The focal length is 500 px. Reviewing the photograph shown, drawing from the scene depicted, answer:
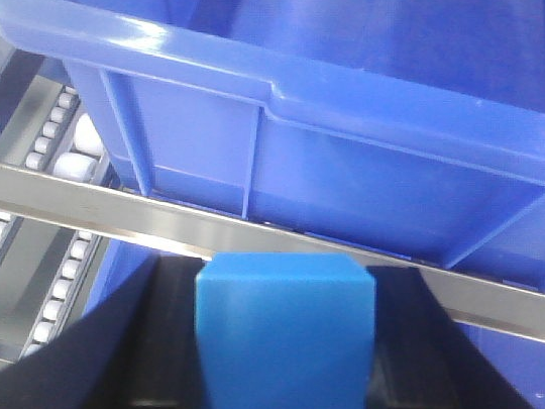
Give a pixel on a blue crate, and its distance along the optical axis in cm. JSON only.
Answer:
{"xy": [362, 120], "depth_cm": 19.0}

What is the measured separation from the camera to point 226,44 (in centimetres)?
19.4

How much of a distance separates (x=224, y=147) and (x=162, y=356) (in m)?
0.19

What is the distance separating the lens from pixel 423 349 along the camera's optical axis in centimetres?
8.8

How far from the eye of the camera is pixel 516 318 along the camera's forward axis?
1.219ft

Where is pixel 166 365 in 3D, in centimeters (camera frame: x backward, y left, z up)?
(-8.6, 1.8, -2.7)

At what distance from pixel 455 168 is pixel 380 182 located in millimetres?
41

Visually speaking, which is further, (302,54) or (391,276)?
(302,54)

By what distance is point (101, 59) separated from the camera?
19.5cm

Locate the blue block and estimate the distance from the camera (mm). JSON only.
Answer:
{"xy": [285, 354], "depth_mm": 95}

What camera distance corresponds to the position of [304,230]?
13.56 inches

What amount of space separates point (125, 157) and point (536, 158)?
0.714 ft

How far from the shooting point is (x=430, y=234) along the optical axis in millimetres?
304

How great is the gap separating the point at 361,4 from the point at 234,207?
23.8 cm

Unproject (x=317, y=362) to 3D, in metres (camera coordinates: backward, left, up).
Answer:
(-0.095, -0.008, -0.030)

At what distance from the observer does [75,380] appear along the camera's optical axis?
0.07 metres

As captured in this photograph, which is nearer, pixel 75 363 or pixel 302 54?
pixel 75 363

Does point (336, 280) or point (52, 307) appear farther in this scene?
point (52, 307)

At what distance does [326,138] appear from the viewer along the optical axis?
0.756 ft

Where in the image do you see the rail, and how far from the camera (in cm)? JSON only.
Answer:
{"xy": [61, 196], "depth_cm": 34.7}
